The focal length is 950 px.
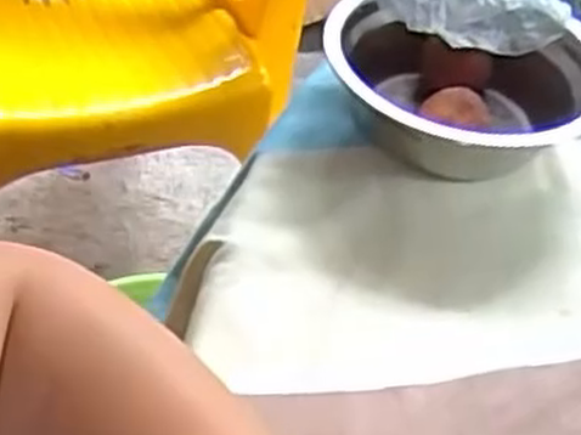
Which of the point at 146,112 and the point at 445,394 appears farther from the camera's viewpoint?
the point at 146,112

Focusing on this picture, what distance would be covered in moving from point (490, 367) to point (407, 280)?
2.11 inches

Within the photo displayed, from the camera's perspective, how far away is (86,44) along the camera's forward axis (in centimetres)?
125.1

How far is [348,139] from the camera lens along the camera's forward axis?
0.498 meters

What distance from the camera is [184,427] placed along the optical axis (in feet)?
0.956

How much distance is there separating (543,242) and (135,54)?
2.867 ft

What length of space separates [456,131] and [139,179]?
4.266 feet

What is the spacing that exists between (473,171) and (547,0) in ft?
0.339

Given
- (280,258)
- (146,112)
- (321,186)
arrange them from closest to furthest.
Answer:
(280,258) → (321,186) → (146,112)

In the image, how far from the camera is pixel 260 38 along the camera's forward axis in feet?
4.041

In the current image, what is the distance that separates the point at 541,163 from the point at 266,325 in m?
0.177

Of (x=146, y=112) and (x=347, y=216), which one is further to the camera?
(x=146, y=112)

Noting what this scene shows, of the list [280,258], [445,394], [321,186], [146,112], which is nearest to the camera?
[445,394]

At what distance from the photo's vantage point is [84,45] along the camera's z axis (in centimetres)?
125.2

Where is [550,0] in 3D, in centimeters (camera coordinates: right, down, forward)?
(13.4, -11.4, 51.0)

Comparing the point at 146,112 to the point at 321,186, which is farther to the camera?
the point at 146,112

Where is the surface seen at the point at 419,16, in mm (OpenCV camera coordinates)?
(67, -106, 505)

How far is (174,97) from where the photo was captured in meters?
1.161

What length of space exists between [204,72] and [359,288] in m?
0.822

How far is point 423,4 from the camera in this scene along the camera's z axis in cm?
49.6

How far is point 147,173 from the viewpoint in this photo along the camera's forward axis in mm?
1685

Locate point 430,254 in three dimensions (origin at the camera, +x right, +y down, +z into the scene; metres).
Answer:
(0.062, 0.016, 0.443)

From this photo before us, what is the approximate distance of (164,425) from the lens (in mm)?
291
